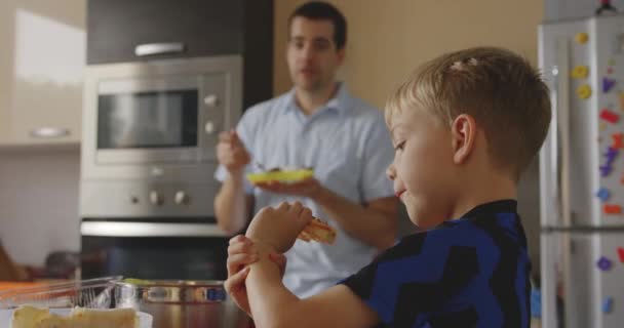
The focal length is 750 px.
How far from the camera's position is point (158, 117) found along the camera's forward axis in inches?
108

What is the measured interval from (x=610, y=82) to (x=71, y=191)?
2.36 m

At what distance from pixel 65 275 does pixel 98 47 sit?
98cm

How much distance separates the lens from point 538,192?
2.61m

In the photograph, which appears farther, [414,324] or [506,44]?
[506,44]

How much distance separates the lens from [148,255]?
2.71 m

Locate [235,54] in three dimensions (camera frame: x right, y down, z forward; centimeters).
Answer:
(-27, -38, 261)

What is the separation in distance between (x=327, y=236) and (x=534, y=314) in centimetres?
174

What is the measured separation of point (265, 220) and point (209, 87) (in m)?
1.83

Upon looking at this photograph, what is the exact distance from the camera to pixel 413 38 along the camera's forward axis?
281 centimetres

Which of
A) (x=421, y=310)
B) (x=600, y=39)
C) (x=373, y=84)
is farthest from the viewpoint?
(x=373, y=84)

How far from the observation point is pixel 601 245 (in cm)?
232

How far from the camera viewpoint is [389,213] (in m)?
1.93

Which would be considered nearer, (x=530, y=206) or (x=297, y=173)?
(x=297, y=173)

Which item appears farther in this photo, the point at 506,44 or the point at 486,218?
the point at 506,44

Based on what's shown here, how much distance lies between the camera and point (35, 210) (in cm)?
354

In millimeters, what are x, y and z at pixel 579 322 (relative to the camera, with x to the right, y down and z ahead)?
(836, 496, 2340)

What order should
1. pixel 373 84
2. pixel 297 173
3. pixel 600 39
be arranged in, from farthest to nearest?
1. pixel 373 84
2. pixel 600 39
3. pixel 297 173

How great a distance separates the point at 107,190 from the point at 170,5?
28.4 inches

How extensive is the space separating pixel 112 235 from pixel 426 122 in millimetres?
2083

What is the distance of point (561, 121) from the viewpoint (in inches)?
93.6

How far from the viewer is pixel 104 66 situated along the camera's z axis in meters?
2.82

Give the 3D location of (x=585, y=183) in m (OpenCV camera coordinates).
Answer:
(0.86, 0.06, 2.36)
